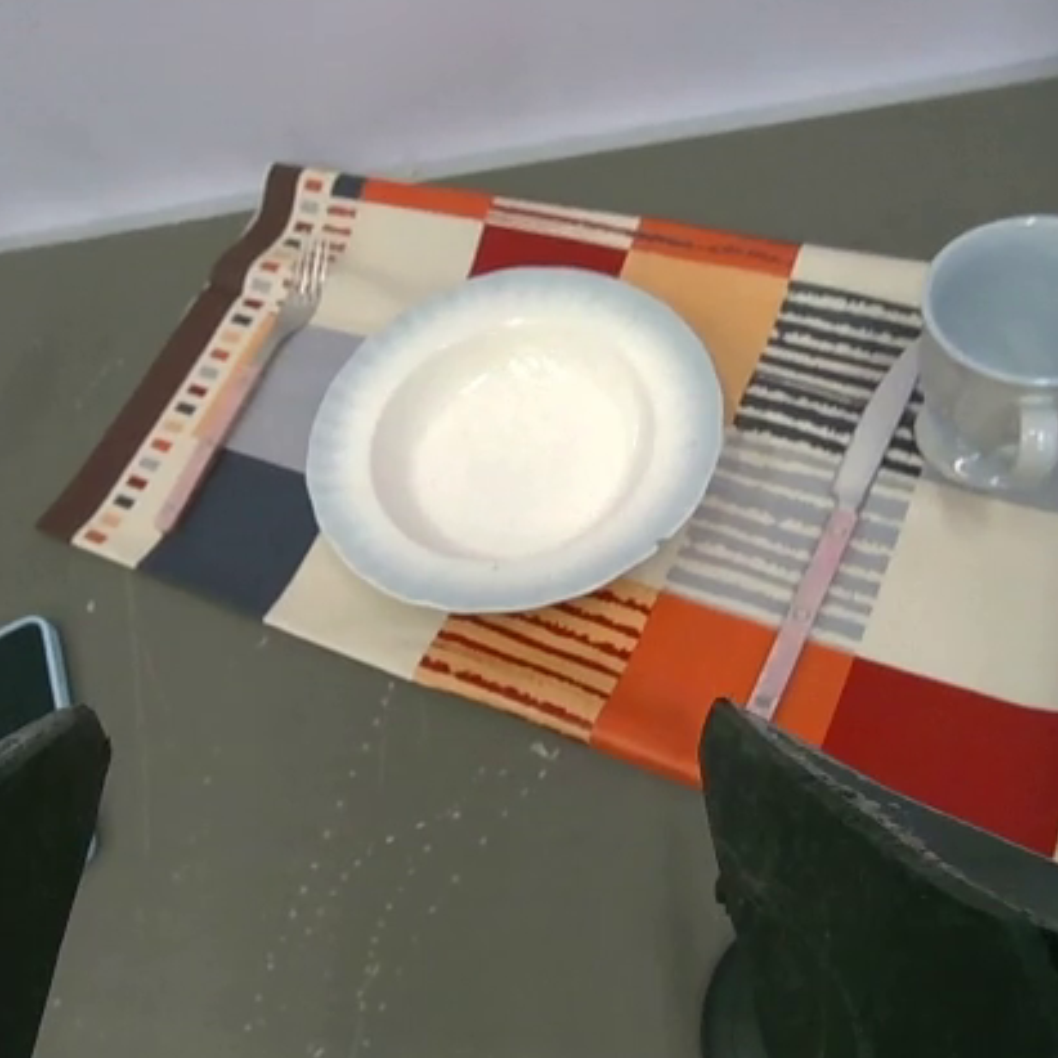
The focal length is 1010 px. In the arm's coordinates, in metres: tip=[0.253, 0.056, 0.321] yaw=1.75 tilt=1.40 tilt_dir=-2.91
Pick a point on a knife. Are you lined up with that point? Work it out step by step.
Knife: pixel (871, 438)
Going straight down, the gripper lands at: (608, 1003)
Gap right in the picture ≈ 0.150 m
Gap up in the picture ≈ 0.250 m
Picture right, in the arm's axes = (cos(yaw), sin(yaw)) = (cos(1.75), sin(1.75)) = (-0.178, 0.984)
Picture up, in the arm's axes = (-sin(yaw), cos(yaw)) = (-0.984, -0.178)
Move = gap right × picture right + gap up × picture up = 0.150 × (-0.178, 0.984) + 0.250 × (-0.984, -0.178) = (-0.273, 0.103) m
New position = tip + move = (0.253, 0.056) + (-0.273, 0.103) = (-0.020, 0.159) m
Length of the move = √((-0.273)² + 0.103²) = 0.292 m
Lined up (within 0.02 m)? 0.292 ≥ 0.02, so no
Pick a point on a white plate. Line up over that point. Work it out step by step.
White plate: pixel (510, 444)
Going straight down, the gripper lands at: (608, 1003)
Gap right in the picture ≈ -0.025 m
Gap up in the picture ≈ 0.268 m
Picture right, in the arm's axes = (cos(yaw), sin(yaw)) = (cos(1.75), sin(1.75)) = (-0.178, 0.984)
Picture up, in the arm's axes = (-sin(yaw), cos(yaw)) = (-0.984, -0.178)
Move = gap right × picture right + gap up × picture up = -0.025 × (-0.178, 0.984) + 0.268 × (-0.984, -0.178) = (-0.259, -0.072) m
New position = tip + move = (0.253, 0.056) + (-0.259, -0.072) = (-0.006, -0.016) m
Length of the move = √((-0.259)² + (-0.072)²) = 0.269 m
Lined up already (within 0.02 m)? 0.269 ≥ 0.02, so no
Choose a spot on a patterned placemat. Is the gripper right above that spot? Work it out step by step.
Patterned placemat: pixel (989, 657)
Going straight down, the gripper lands at: (608, 1003)
Gap right in the picture ≈ 0.174 m
Gap up in the picture ≈ 0.130 m
Picture right, in the arm's axes = (cos(yaw), sin(yaw)) = (cos(1.75), sin(1.75)) = (-0.178, 0.984)
Picture up, in the arm's axes = (-sin(yaw), cos(yaw)) = (-0.984, -0.178)
Move = gap right × picture right + gap up × picture up = 0.174 × (-0.178, 0.984) + 0.130 × (-0.984, -0.178) = (-0.159, 0.148) m
New position = tip + move = (0.253, 0.056) + (-0.159, 0.148) = (0.094, 0.204) m
Length of the move = √((-0.159)² + 0.148²) = 0.217 m
Lined up (within 0.02 m)? 0.217 ≥ 0.02, so no
